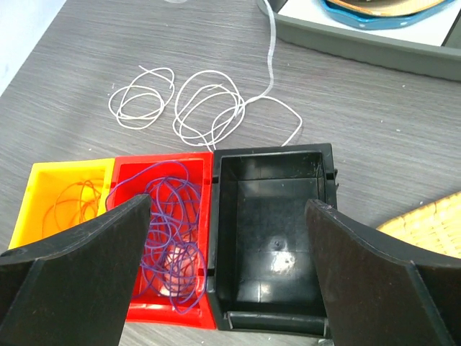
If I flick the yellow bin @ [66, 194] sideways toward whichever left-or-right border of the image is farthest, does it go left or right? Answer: right
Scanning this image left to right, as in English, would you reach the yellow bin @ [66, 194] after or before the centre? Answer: before
